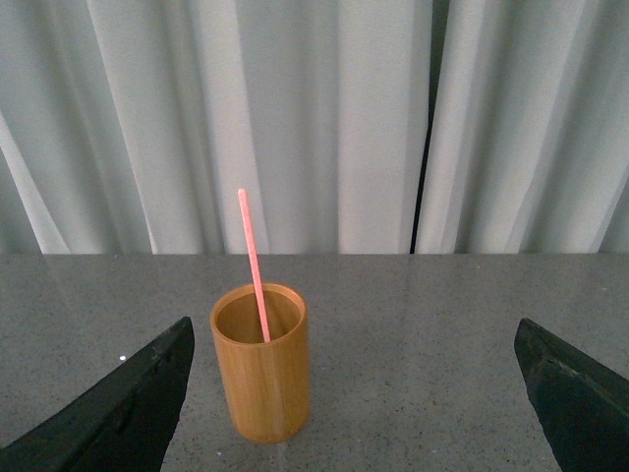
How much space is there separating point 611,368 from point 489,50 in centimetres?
41.2

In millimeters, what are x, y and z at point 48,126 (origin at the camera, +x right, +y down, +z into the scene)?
(-379, -163, 550)

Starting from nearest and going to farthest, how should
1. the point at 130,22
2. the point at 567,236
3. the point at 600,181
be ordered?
the point at 130,22 → the point at 600,181 → the point at 567,236

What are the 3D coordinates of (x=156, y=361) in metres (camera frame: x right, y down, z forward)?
(-0.033, 0.025, 0.082)

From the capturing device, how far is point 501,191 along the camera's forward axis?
0.605m

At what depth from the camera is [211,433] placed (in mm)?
372

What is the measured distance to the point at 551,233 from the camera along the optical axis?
2.217ft

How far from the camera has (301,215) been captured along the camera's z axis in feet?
2.085

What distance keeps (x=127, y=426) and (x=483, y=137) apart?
2.039ft

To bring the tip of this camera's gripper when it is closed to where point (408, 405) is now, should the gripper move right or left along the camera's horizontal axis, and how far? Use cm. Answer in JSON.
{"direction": "right", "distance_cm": 8.7}

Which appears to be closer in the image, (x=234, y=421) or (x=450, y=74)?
(x=234, y=421)

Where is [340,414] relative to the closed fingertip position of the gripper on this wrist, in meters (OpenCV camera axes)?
(0.017, 0.150, 0.289)

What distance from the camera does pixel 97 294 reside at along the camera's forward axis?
562 mm

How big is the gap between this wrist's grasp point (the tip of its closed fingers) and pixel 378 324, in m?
0.418

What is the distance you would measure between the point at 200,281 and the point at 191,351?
0.508 metres

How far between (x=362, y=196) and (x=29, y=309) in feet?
1.636

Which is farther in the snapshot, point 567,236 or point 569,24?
point 567,236

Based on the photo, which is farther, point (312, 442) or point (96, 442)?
point (312, 442)

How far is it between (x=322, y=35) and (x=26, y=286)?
1.845 feet

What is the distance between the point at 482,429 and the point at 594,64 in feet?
1.680

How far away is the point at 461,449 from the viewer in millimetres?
356

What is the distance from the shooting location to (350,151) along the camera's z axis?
22.22 inches

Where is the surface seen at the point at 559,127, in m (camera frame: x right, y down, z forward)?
(0.353, -0.164, 0.560)

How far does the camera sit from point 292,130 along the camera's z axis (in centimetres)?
55.8

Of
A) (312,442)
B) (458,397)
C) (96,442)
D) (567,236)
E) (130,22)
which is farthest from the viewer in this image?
(567,236)

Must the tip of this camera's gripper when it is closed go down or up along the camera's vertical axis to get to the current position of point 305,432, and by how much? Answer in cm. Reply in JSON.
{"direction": "down", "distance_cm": 16.0}

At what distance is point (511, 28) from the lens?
0.512 m
